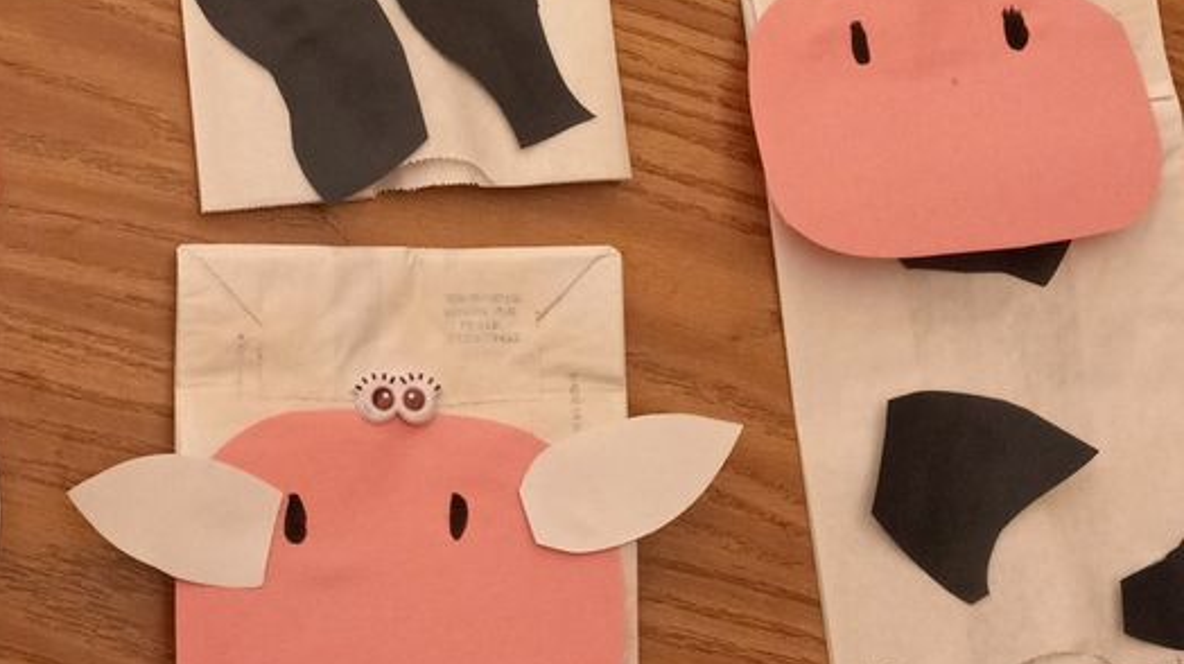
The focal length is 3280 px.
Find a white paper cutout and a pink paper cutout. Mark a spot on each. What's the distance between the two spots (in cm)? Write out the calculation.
White paper cutout: pixel (624, 479), depth ≈ 95.0 cm
Pink paper cutout: pixel (398, 601), depth ≈ 93.7 cm
Gap in the image plane ≈ 7.3 cm
Depth gap = 95.0 − 93.7 = 1.3 cm
Straight-line distance = √(gap in the image plane² + depth gap²) = √(7.3² + 1.3²) = 7.4 cm
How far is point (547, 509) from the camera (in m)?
0.95
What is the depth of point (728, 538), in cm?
96.0
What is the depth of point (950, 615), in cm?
96.0
